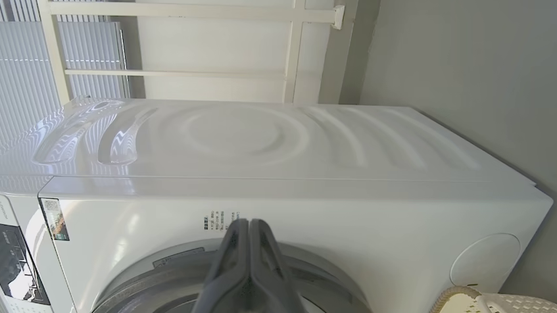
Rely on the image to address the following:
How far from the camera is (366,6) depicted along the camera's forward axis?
38.85 inches

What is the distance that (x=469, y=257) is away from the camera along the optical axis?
0.458m

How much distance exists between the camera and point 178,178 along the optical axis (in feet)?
1.240

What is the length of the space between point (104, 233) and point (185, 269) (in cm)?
10.3

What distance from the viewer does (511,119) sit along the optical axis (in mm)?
558

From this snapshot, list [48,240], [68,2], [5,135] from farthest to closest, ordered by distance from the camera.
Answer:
[5,135] → [68,2] → [48,240]

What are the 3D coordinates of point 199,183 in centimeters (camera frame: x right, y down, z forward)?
(-9.5, 3.2, 37.4)

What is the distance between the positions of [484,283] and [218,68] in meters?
0.849

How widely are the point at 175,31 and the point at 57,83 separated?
0.358 meters

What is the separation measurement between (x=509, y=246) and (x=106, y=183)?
543 mm

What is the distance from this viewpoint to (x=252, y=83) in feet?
3.422

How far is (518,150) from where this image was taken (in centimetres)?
53.8

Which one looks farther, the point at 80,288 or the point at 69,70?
the point at 69,70

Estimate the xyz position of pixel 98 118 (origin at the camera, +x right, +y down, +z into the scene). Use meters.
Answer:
(-0.288, -0.062, 0.486)

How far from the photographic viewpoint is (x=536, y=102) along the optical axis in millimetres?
518

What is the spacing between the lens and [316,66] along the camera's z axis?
3.720 ft

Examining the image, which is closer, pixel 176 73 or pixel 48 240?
pixel 48 240

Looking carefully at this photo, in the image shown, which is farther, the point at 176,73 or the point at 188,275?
the point at 176,73

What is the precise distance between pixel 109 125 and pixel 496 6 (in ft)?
2.209

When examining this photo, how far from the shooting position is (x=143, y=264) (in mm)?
364

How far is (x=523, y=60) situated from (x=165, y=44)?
0.842m

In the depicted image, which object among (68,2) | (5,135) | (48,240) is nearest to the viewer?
(48,240)

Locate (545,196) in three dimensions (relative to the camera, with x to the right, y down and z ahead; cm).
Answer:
(35.6, 5.5, 46.2)
